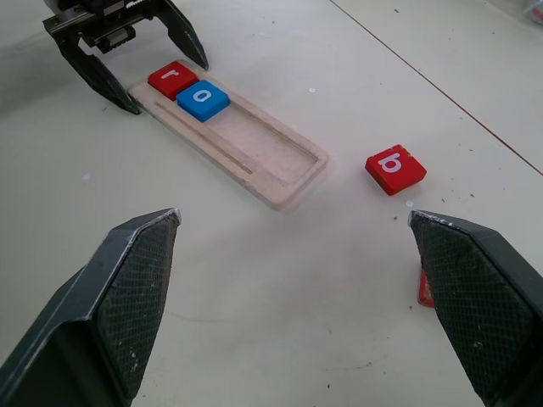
What distance separates the blue block from the camera, in centimeters? Leave out the unit.
=> 26.2
Hey, how wide's the blue block, in centimeters? Leave out the unit.
=> 3.1
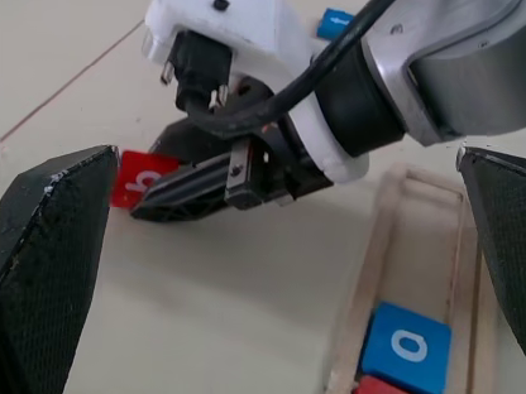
What distance separates the blue block at (405, 352) from the camera, in centimeters? Leave out the unit.
=> 19.3
